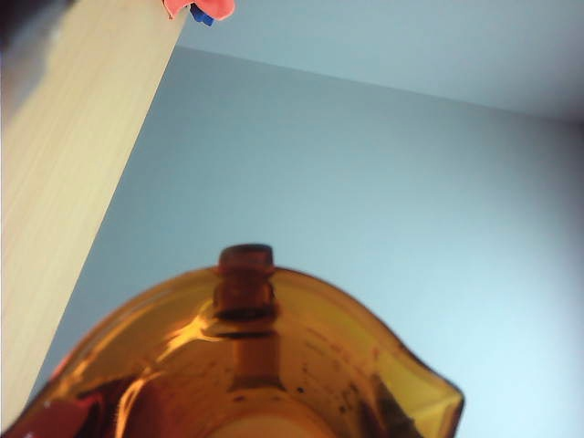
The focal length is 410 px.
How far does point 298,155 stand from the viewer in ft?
6.897

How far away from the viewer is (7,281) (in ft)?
1.463

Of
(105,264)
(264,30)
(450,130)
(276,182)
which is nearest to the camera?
(105,264)

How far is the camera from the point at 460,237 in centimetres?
201.3

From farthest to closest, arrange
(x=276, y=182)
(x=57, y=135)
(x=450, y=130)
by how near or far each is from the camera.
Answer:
(x=450, y=130) > (x=276, y=182) > (x=57, y=135)

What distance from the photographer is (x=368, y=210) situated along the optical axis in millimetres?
2020

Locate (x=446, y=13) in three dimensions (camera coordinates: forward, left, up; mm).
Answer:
(1950, -698, 956)

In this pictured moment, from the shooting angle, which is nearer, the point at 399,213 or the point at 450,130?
the point at 399,213

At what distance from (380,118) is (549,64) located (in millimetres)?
880

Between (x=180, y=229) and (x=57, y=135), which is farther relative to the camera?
(x=180, y=229)

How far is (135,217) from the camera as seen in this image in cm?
182.7

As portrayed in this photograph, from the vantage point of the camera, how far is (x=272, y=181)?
79.09 inches

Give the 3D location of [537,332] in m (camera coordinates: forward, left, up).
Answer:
(1.841, -1.062, -0.507)

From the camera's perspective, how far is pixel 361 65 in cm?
229.5

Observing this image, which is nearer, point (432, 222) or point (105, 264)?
point (105, 264)

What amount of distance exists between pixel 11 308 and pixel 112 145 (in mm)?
277

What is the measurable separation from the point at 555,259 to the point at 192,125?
1.899m

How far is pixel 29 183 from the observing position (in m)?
0.454

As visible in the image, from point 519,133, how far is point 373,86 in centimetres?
86.6

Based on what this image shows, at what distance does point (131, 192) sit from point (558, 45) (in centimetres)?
214.8

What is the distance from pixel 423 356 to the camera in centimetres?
173.2

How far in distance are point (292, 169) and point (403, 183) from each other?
0.574 metres

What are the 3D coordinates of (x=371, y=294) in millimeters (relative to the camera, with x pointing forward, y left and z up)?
(1824, -328, -337)
